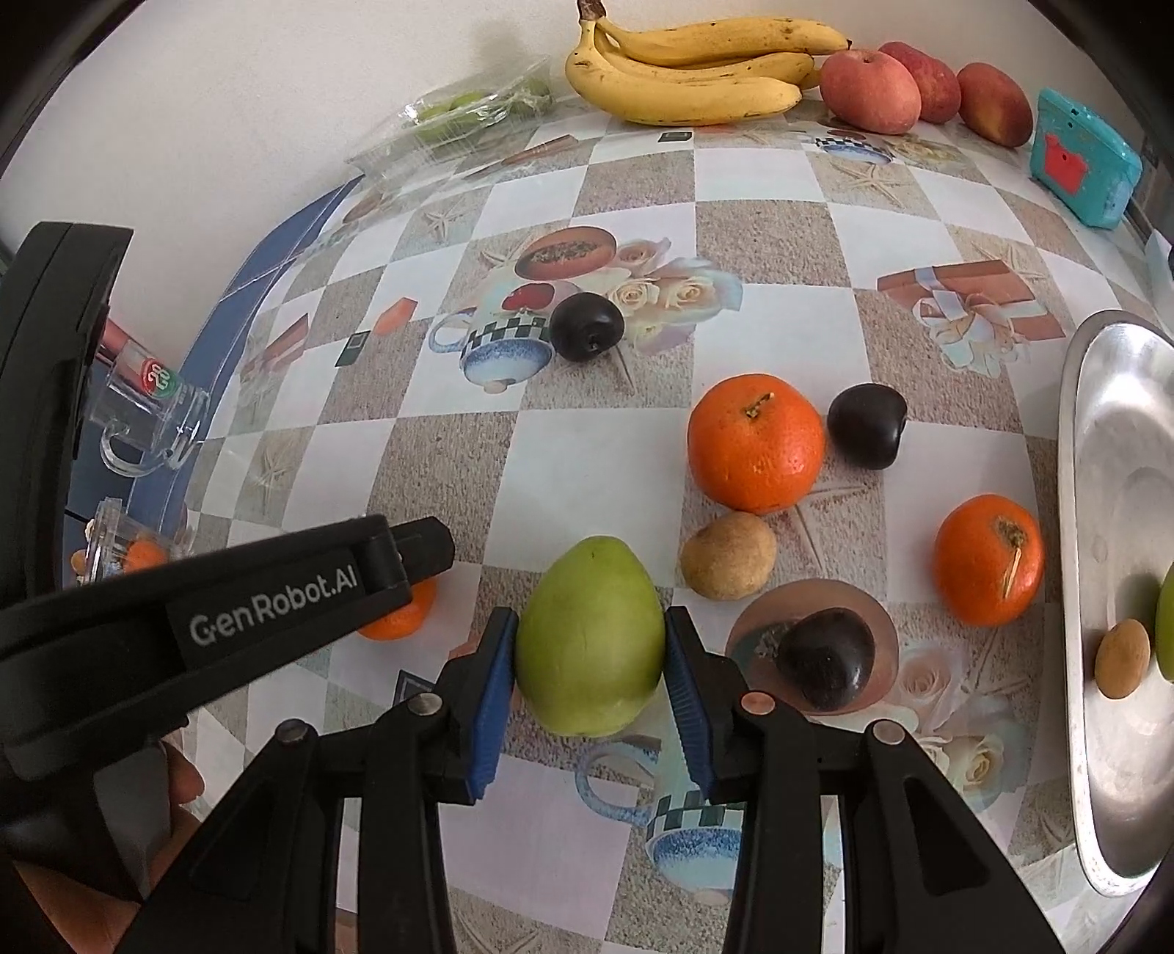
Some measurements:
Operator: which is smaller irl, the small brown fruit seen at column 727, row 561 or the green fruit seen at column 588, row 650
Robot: the small brown fruit
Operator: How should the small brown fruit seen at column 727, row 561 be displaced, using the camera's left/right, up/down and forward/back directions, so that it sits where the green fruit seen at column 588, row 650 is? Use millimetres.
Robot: 35 mm left / 18 mm down / 12 mm back
